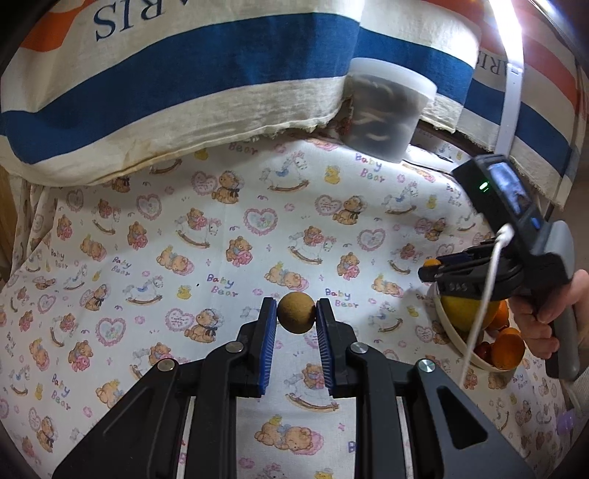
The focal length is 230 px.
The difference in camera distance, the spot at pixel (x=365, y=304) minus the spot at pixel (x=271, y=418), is 4.4 inches.
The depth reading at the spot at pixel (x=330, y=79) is 6.2 inches.
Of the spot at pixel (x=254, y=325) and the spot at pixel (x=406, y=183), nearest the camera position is the spot at pixel (x=254, y=325).
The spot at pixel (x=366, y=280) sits 10.7 inches from the camera.
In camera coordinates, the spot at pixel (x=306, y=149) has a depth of 8.0 inches.
